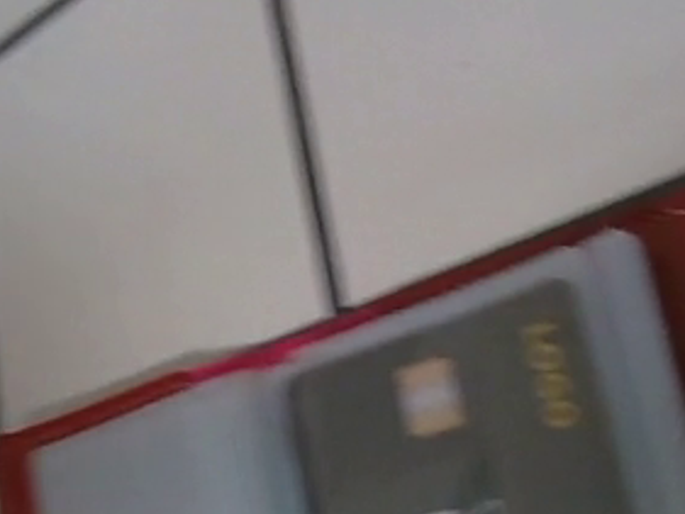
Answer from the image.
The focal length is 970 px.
1. How much farther away does the surface at <52, 483> sit than the surface at <513, 300>? Give it in centimeters.
6 cm
2. For this image, is the surface at <649, 64> less than 40 cm away from the camera?
Yes
3. Between the surface at <76, 81> and the surface at <52, 483>, what's the distance? Give it in centimeters.
9 cm
4. Farther one, the surface at <76, 81> or the surface at <293, 420>?
The surface at <76, 81>
